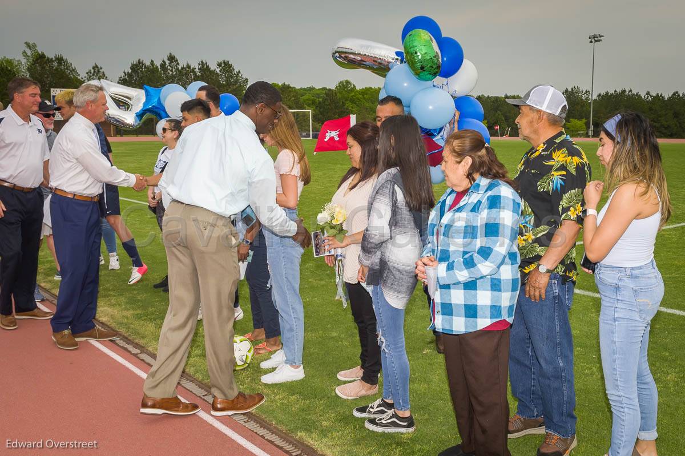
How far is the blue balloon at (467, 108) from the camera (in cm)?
575.4
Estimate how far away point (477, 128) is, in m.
5.496
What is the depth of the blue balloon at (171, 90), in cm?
774.6
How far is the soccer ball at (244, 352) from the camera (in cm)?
505.5
